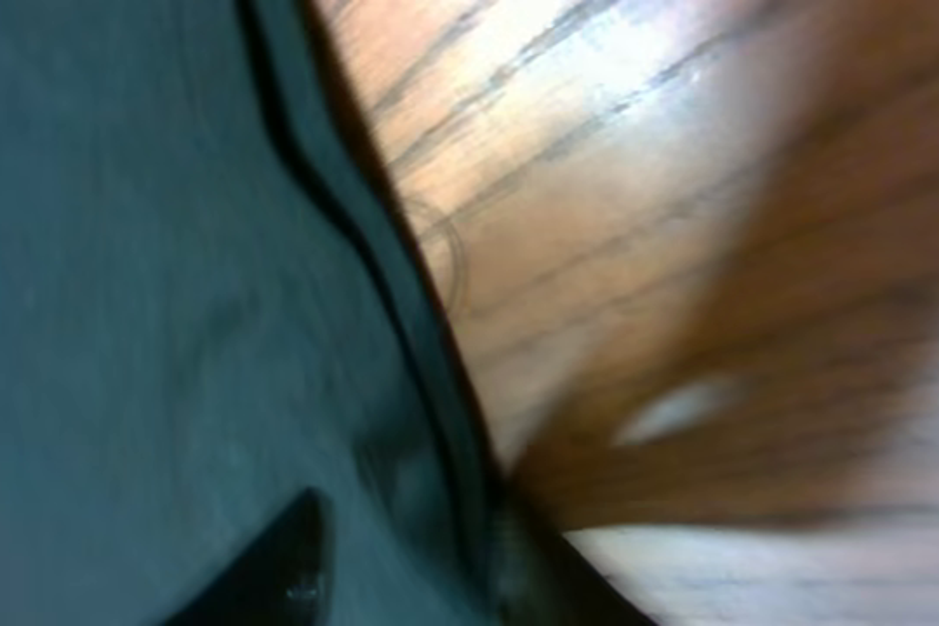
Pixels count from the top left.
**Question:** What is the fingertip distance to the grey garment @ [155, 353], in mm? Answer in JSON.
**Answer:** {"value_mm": 61}

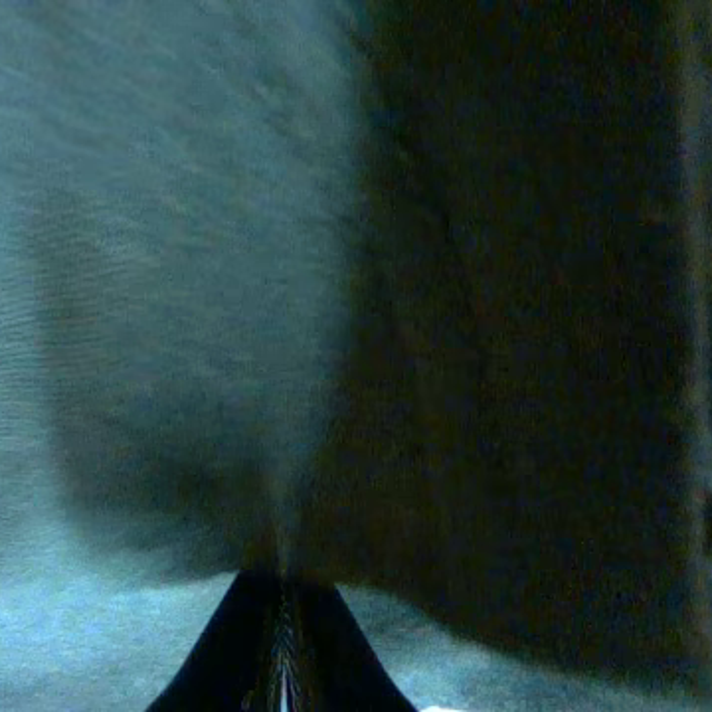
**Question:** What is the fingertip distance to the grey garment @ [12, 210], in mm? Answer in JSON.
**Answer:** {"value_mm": 65}

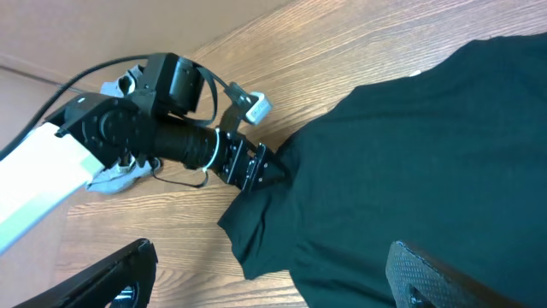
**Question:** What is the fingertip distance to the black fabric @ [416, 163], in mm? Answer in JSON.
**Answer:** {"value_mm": 332}

